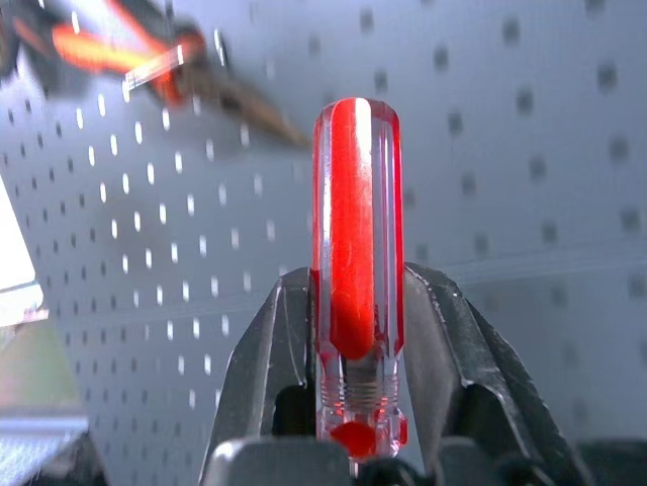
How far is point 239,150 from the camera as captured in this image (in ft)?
0.662

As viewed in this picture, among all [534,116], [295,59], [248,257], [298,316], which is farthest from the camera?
[248,257]

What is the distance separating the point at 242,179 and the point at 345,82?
0.070m

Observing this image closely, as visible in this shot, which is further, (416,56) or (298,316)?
(416,56)

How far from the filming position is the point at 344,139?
0.096 meters

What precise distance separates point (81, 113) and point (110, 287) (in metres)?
0.110

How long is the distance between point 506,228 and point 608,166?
0.139 ft

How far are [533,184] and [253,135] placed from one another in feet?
0.422

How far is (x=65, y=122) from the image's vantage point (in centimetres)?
23.6

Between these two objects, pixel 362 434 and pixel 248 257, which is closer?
pixel 362 434

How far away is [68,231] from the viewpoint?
266 mm

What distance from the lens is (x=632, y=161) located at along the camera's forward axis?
14.5 cm

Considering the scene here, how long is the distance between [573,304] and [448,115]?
0.312ft

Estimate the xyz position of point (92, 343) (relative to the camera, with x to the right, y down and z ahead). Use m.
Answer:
(-0.168, 0.072, 0.288)

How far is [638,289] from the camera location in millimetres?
156

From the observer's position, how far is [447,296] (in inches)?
3.23

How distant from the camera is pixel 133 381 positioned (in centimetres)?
28.1

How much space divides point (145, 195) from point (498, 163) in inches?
7.44

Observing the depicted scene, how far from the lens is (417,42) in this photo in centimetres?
16.2

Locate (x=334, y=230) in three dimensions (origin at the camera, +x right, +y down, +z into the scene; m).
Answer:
(0.003, -0.003, 0.093)

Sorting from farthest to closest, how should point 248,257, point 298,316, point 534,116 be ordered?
1. point 248,257
2. point 534,116
3. point 298,316

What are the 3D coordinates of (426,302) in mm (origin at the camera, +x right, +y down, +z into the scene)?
(21, 12, 83)
